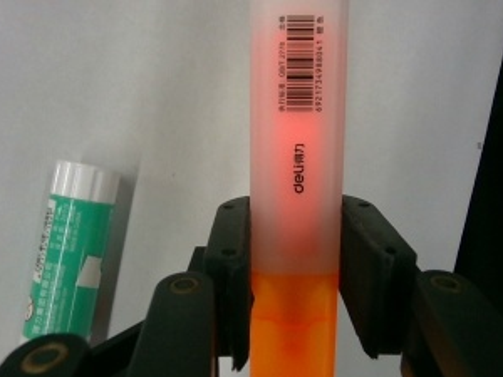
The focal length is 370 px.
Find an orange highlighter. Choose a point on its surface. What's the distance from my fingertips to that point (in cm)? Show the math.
Where the fingertips would meet: at (294, 225), depth: about 11.4 cm
Orange highlighter: at (299, 27), depth: about 7.3 cm
Forward = object depth - fingertip depth = 7.3 - 11.4 = -4.1 cm
Right of the fingertips: about -0.2 cm
Down from the fingertips: about -4.2 cm
Total distance = sqrt(forward^2 + right^2 + down^2) = sqrt((-4.1)^2 + (-0.2)^2 + (-4.2)^2) = 5.9 cm
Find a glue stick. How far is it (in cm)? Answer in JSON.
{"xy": [84, 185], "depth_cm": 14.0}
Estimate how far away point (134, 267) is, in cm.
16.5
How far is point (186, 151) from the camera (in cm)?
16.7
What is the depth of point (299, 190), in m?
0.08
